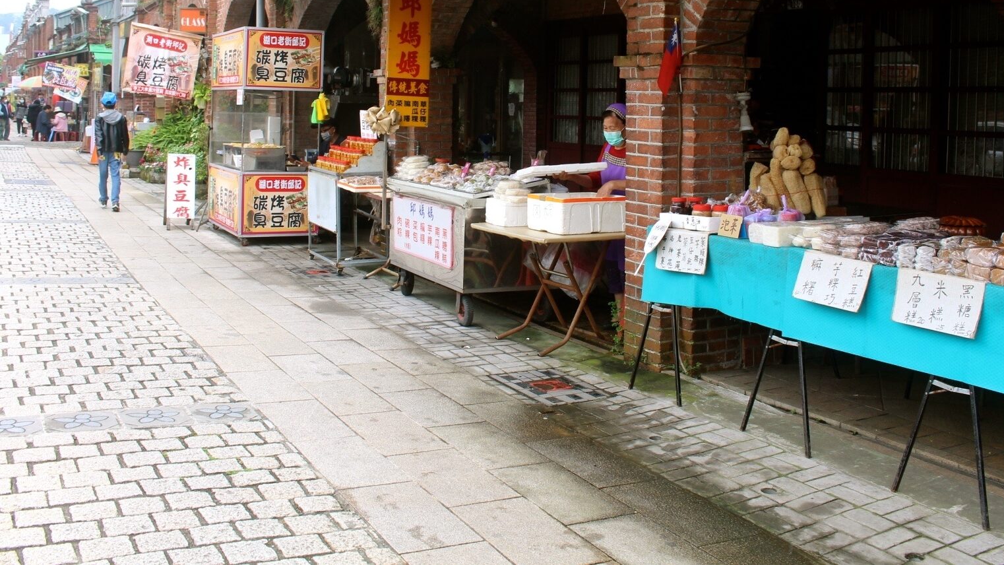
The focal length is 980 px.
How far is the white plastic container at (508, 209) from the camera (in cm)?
752.3
